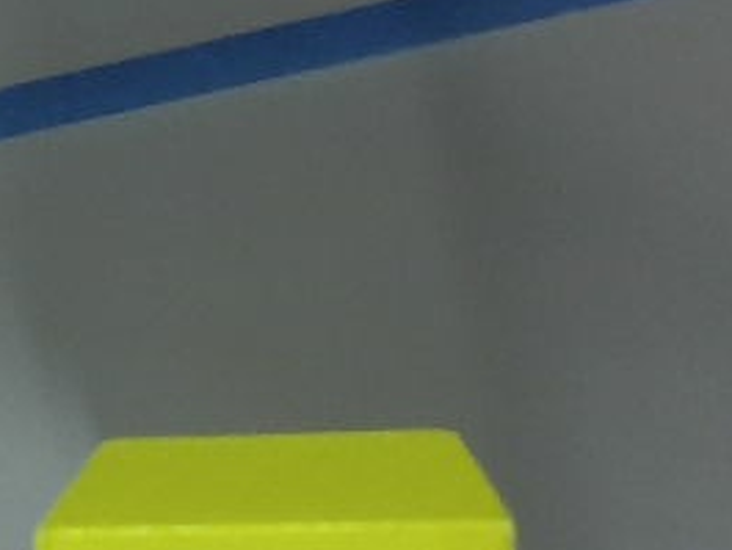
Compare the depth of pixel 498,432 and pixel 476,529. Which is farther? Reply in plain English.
Pixel 498,432 is further away.

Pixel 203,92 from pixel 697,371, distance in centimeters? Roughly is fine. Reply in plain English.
roughly 11 centimeters

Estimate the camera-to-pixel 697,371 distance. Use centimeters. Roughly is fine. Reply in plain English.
About 26 centimeters.

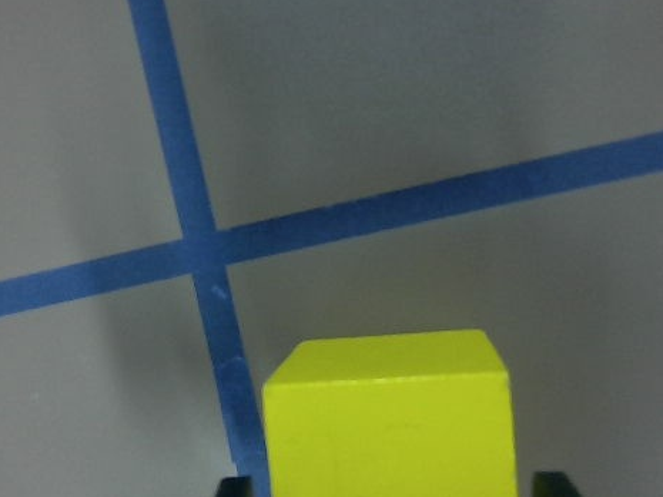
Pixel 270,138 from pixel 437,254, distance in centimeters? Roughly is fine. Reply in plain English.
roughly 5 centimeters

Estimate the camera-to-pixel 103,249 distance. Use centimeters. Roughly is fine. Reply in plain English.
About 19 centimeters.

